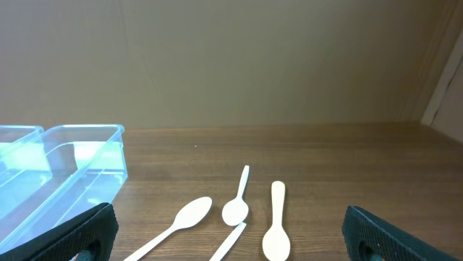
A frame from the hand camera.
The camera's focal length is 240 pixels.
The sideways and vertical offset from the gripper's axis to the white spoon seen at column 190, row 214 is 0.058 m to the left and 0.184 m down.
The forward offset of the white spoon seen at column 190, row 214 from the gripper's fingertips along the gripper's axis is 0.188 m.
